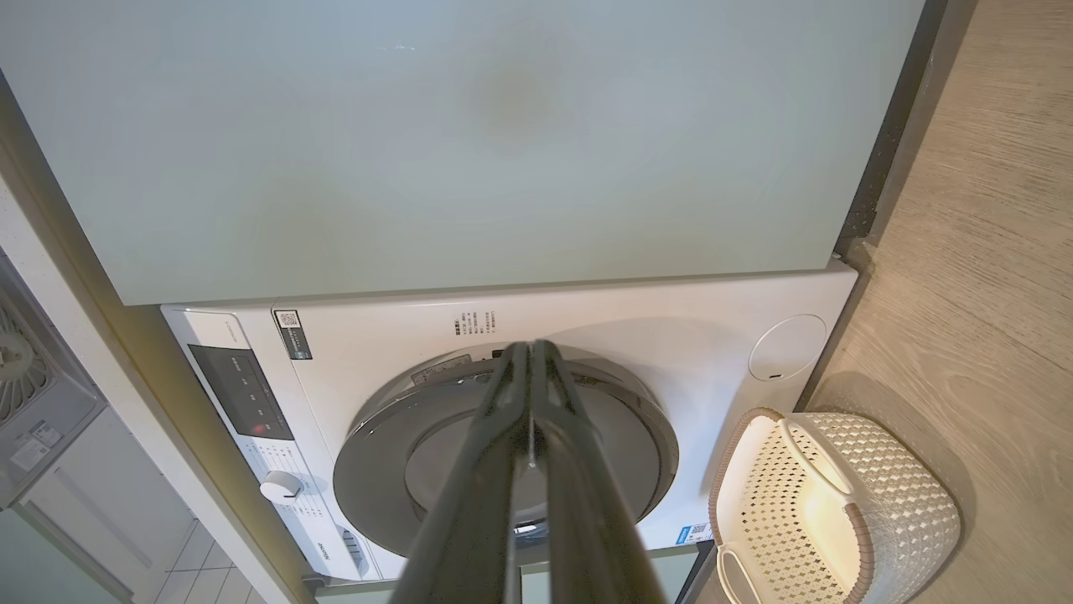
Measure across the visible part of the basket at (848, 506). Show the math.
True size ≈ 30.8 cm
Opposite edges: (709, 506), (955, 506)
Apparent size = 955 − 709 = 246 px
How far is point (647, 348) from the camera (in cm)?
50.0
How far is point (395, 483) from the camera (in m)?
0.571
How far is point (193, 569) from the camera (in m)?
1.173
